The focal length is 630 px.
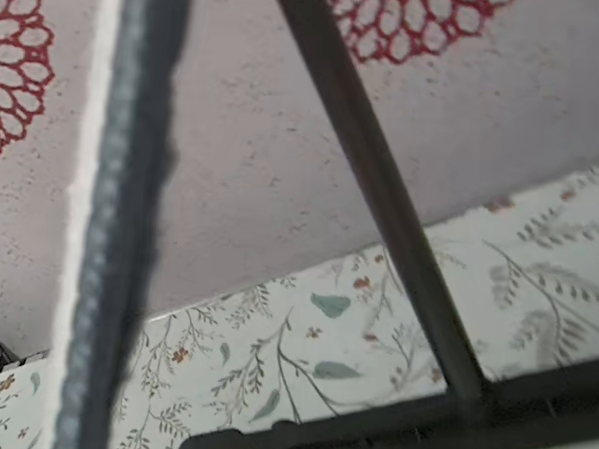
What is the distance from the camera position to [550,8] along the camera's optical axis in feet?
1.762

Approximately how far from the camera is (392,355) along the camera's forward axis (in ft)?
1.378

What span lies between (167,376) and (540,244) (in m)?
0.249

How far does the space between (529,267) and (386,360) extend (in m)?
0.098

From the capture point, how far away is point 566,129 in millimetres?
581

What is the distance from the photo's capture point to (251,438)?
36.4 cm

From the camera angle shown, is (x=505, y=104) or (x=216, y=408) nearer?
(x=216, y=408)

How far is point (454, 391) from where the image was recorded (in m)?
0.331

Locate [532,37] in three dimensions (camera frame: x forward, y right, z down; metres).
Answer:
(0.546, 0.154, -0.128)

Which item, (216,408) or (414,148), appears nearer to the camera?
(216,408)

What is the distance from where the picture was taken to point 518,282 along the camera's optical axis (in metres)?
0.438

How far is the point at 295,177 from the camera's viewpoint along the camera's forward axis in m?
0.577

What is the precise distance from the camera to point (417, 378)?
0.401 m

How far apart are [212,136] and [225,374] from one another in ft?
0.645

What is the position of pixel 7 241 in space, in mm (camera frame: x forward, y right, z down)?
(581, -285, 18)

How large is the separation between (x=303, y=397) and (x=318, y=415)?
0.018m

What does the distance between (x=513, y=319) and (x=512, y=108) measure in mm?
204

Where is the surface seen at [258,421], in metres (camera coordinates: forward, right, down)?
(0.409, -0.028, 0.113)

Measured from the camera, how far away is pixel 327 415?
397 mm

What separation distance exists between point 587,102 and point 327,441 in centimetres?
34.5
